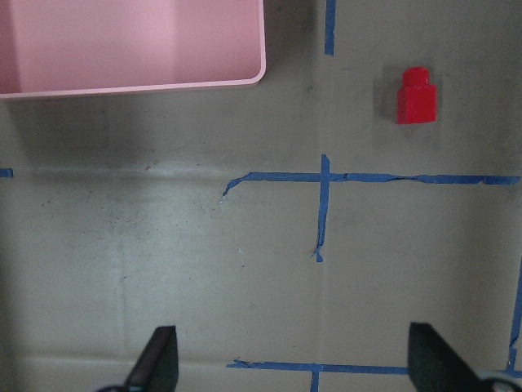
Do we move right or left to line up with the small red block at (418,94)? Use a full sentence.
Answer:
In the photo, the small red block at (418,94) is found to the right of the gripper.
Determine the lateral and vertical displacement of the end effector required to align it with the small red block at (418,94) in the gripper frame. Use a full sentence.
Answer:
To line the gripper up with the small red block at (418,94) in its own frame, it should move 14.3 cm to the right and 13.8 cm up.
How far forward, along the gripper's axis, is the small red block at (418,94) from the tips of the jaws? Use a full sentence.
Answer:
The remaining forward travel before the fingers are even with the small red block at (418,94) is 23.9 cm.
